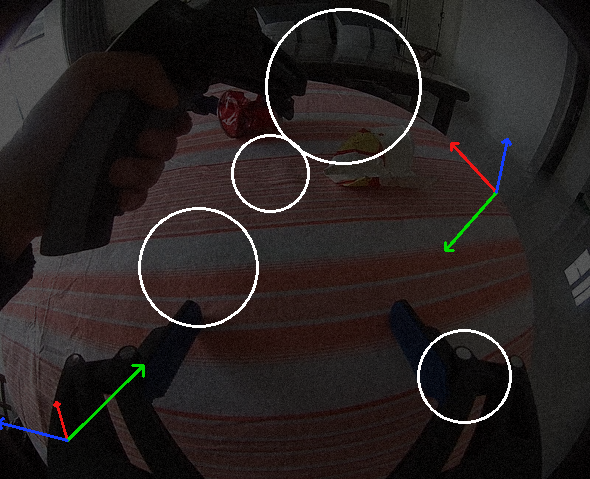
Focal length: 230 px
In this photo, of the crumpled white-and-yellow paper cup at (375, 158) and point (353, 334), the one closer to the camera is point (353, 334).
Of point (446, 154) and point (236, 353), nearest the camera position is point (236, 353).
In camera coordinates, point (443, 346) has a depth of 68 millimetres.
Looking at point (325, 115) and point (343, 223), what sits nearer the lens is point (343, 223).
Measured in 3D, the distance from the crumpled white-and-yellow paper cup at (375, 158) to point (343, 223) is 68 millimetres.
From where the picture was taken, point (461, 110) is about 1725 millimetres away.
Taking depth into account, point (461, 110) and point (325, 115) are 2742 millimetres apart.
